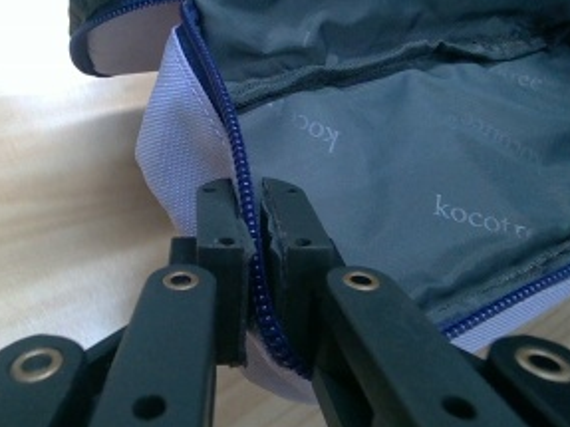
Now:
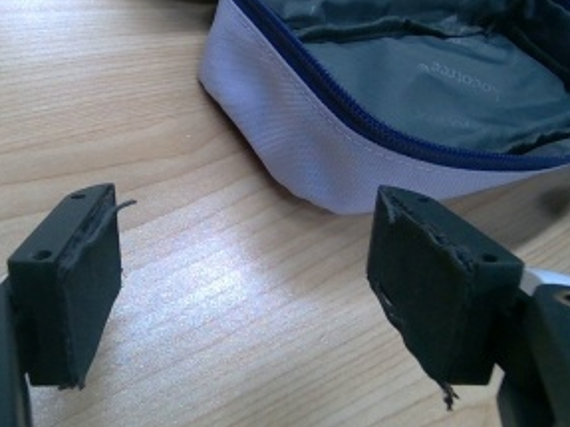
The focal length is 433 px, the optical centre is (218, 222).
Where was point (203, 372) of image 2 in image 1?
out of view
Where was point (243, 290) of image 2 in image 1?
out of view
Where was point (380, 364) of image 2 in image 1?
out of view
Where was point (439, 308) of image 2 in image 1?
on the gripper
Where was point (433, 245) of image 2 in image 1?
on the gripper
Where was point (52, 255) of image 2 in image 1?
on the gripper
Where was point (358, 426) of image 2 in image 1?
out of view
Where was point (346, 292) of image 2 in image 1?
out of view
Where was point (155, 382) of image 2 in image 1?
out of view
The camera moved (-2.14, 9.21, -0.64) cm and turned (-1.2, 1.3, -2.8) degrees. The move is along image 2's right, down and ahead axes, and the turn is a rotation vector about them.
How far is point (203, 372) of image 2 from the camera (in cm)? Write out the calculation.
In image 1: out of view, so can't triangulate
Estimated depth ≈ 12.0 cm
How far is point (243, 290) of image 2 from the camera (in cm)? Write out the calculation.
In image 1: out of view, so can't triangulate
Estimated depth ≈ 13.7 cm
